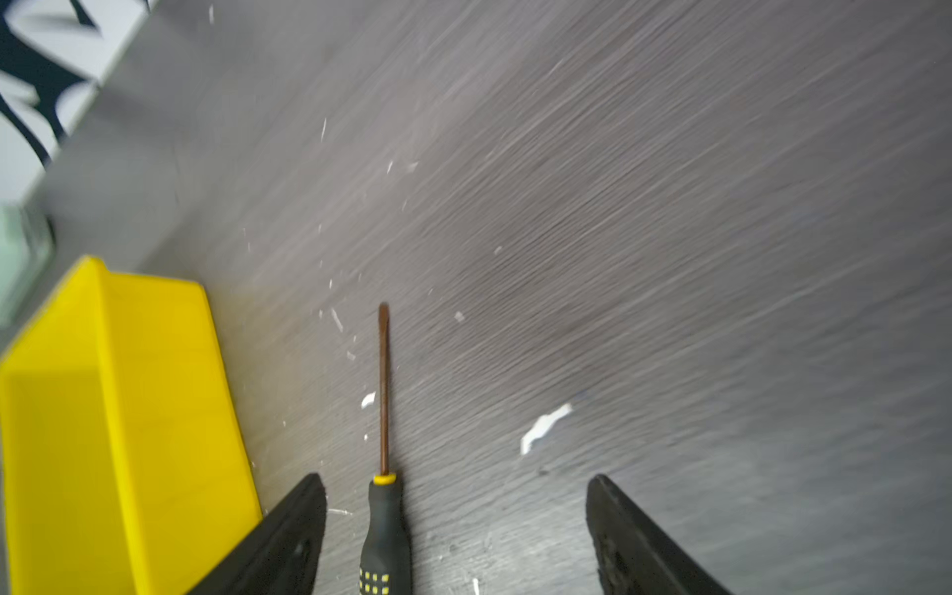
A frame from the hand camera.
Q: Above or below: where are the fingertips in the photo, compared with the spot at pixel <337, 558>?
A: Above
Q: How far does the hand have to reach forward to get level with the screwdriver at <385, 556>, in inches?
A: 1.6 in
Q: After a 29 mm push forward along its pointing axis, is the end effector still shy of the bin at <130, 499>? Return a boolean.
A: True
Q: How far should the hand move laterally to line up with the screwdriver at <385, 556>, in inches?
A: 1.8 in left
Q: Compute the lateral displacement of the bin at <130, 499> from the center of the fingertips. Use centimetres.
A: 19.5 cm left
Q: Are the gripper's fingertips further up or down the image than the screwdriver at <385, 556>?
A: Up
